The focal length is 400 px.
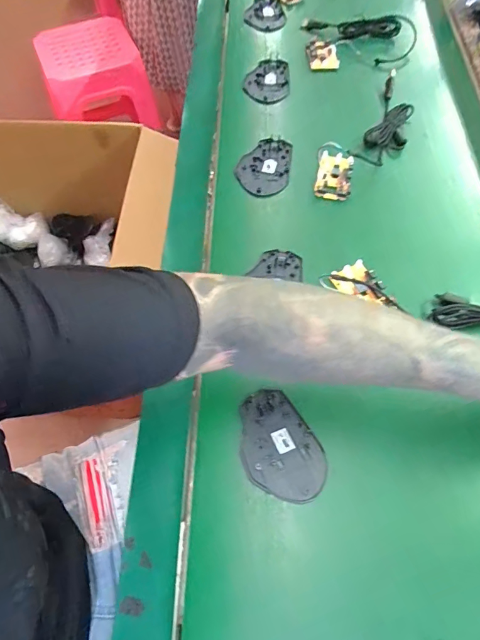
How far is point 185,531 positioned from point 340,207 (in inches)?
17.20

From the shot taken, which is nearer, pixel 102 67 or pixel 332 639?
pixel 332 639

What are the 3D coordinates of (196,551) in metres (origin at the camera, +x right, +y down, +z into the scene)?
(-0.052, 0.275, 0.449)

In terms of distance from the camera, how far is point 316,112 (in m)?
0.761

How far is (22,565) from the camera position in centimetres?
25.5

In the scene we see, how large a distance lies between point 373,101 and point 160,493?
0.735m

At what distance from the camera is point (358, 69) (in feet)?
2.338

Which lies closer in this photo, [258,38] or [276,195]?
[276,195]

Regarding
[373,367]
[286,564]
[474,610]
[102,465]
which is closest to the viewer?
[373,367]

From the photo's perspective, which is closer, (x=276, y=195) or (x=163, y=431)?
(x=163, y=431)

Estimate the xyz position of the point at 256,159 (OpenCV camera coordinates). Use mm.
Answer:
(22, -224, 582)

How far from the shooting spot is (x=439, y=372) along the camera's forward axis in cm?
30.3

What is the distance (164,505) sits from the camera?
1.171 ft

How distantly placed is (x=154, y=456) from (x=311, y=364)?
0.194 metres

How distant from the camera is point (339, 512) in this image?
0.455 m

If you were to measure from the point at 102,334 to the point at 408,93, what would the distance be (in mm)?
659

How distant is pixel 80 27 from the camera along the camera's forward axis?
52.80 inches

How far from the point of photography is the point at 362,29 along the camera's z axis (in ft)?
2.481

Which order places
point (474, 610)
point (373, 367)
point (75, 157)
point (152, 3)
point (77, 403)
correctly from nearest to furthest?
1. point (77, 403)
2. point (373, 367)
3. point (474, 610)
4. point (75, 157)
5. point (152, 3)

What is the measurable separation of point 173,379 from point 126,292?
0.226 ft

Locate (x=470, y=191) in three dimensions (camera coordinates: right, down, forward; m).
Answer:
(0.303, -0.165, 0.549)

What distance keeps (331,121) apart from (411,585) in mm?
740

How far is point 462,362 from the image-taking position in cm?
30.4
